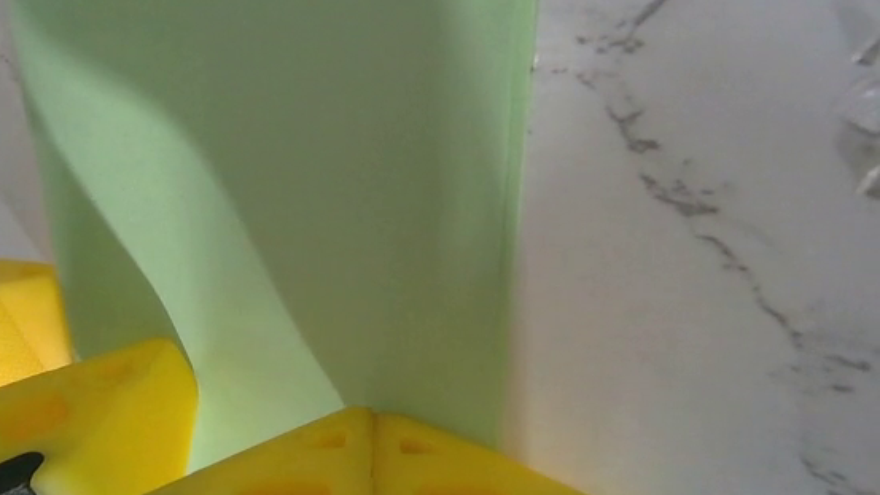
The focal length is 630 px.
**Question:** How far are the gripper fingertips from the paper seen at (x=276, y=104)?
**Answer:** 5.2 cm, roughly.

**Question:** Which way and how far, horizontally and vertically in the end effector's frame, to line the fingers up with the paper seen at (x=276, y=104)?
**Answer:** It's 1.4 cm to the left and 4.7 cm up.

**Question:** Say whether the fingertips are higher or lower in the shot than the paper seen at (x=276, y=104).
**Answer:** In the shot, the fingertips appear lower than the paper seen at (x=276, y=104).

